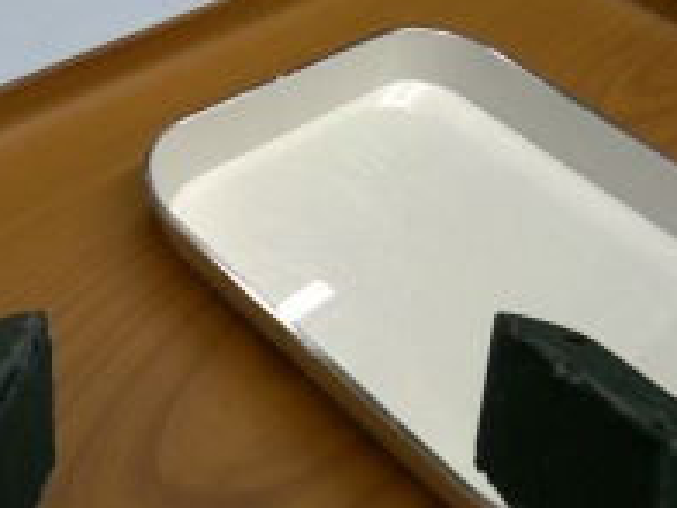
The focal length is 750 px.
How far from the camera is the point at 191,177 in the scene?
230mm

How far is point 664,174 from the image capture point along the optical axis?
266 mm

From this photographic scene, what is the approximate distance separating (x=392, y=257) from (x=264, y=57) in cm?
10.4

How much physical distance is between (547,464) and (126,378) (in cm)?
11.7

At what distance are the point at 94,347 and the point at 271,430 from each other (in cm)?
4.9

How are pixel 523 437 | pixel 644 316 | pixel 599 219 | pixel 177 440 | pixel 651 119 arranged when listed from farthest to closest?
1. pixel 651 119
2. pixel 599 219
3. pixel 644 316
4. pixel 177 440
5. pixel 523 437

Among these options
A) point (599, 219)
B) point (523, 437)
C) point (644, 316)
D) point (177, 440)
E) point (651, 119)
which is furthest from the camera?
point (651, 119)

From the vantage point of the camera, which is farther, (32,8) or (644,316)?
(32,8)

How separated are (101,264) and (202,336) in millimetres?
36

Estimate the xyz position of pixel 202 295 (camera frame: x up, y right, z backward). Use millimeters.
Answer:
(-11, -38, -203)

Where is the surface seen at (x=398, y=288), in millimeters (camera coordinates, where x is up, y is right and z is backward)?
(-10, 16, -224)

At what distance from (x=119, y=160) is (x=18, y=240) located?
46 millimetres

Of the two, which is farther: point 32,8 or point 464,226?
point 32,8

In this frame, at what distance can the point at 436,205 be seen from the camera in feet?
0.834

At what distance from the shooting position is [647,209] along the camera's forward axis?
271mm

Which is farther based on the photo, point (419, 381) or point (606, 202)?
point (606, 202)

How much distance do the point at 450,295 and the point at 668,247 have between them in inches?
3.31

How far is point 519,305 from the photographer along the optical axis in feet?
0.763

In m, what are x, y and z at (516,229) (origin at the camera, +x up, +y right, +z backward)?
(0.007, 0.055, -0.256)

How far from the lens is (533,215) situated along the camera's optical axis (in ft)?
0.863

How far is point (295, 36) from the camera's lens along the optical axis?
0.304 m

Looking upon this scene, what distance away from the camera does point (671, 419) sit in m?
0.079

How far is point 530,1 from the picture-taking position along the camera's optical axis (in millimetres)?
370
